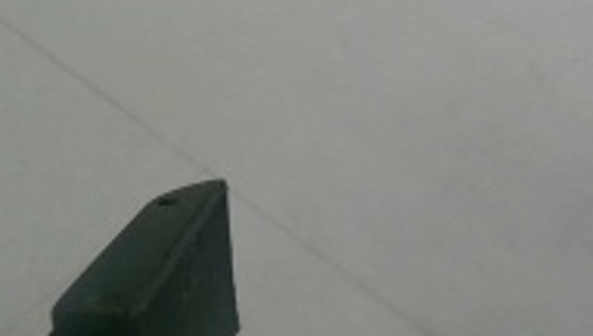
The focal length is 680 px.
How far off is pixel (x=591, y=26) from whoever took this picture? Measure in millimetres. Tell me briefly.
Pixel (x=591, y=26) appears at a camera distance of 200 millimetres.
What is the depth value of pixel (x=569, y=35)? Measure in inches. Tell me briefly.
From the viewpoint of this photo, pixel (x=569, y=35) is 7.8 inches away.
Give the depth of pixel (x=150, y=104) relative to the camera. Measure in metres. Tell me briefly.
Pixel (x=150, y=104) has a depth from the camera of 0.199 metres.
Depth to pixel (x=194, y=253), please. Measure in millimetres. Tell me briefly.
In this image, the depth of pixel (x=194, y=253) is roughly 84 millimetres.
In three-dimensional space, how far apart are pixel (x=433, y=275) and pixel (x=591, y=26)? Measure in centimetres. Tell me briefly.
Going straight from pixel (x=433, y=275) to pixel (x=591, y=26) covers 10.3 centimetres.
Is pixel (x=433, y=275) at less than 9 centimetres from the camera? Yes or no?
no
